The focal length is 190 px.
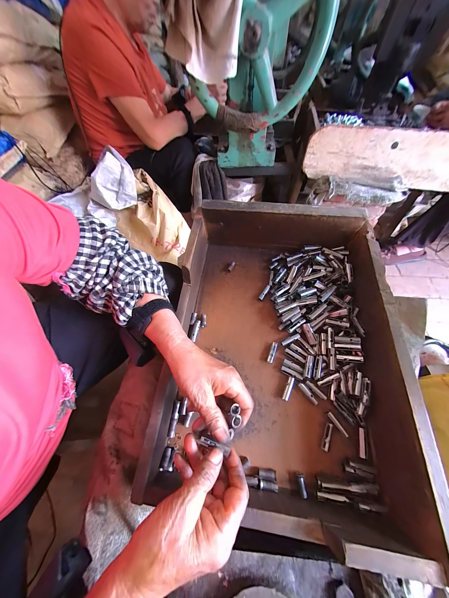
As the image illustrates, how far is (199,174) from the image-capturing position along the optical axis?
745mm

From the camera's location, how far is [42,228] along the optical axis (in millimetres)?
226

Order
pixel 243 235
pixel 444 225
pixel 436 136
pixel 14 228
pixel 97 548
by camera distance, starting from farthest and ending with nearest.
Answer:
1. pixel 444 225
2. pixel 436 136
3. pixel 243 235
4. pixel 97 548
5. pixel 14 228

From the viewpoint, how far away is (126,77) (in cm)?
61.6

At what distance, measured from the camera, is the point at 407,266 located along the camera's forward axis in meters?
0.926

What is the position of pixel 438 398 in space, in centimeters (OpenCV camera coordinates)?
(38.0, 17.8, 33.6)

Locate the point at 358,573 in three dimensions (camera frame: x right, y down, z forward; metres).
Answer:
(0.140, 0.287, 0.198)

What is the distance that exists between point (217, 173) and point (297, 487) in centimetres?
89.1

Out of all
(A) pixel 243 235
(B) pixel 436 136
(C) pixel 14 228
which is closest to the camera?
(C) pixel 14 228

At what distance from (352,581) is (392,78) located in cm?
140.2

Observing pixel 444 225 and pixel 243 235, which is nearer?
pixel 243 235

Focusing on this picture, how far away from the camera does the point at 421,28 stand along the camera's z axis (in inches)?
25.38

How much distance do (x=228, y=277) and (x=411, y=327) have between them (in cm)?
35.4

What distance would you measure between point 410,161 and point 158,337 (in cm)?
89.6

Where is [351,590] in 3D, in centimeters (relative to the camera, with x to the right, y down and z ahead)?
(13.0, 29.8, 19.4)

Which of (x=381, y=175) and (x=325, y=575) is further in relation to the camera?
(x=381, y=175)

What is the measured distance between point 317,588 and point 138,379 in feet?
1.090

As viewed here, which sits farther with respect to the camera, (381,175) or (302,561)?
(381,175)

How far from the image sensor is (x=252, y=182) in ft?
2.777

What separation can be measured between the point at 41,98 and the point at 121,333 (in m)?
1.030

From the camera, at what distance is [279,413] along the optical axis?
0.989ft

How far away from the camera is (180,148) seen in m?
0.744

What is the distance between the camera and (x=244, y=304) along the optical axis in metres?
0.388
